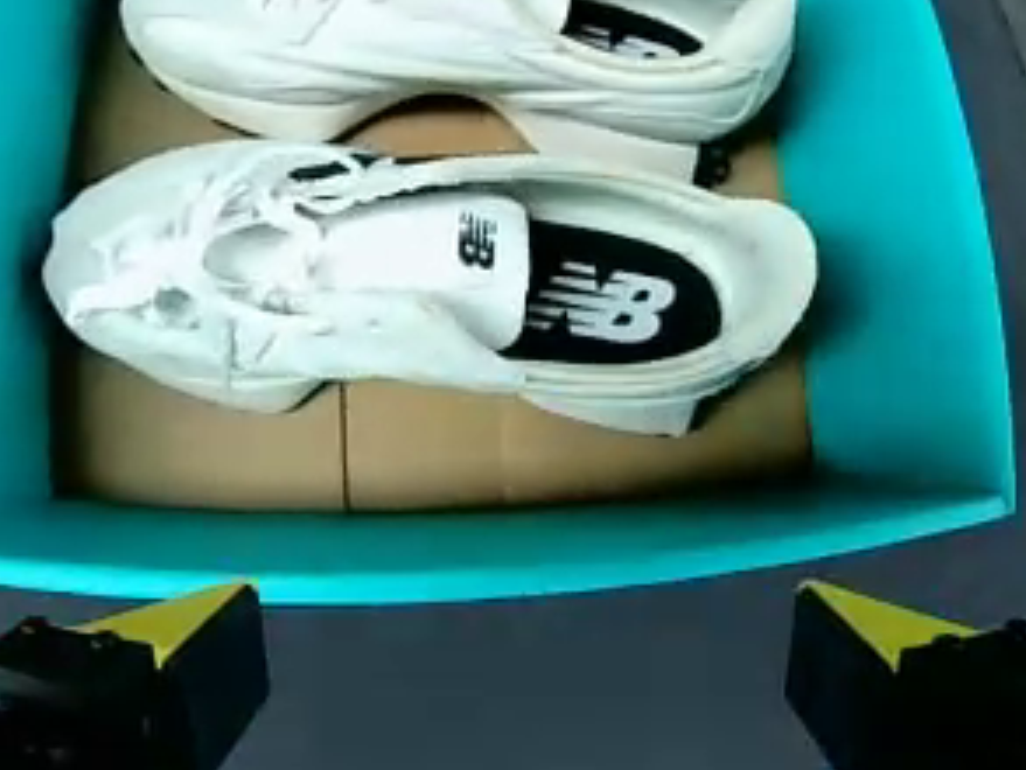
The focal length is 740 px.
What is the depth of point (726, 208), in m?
0.237
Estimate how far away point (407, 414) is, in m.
0.307
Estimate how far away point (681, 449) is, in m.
0.316
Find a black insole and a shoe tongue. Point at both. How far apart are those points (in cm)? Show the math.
Black insole: at (611, 295), depth ≈ 27.6 cm
Shoe tongue: at (456, 250), depth ≈ 22.5 cm
Offset across the image ≈ 5.4 cm
Depth offset = 27.6 - 22.5 = 5.1 cm
Total distance = √(offset across the image² + depth offset²) = √(5.4² + 5.1²) = 7.4 cm
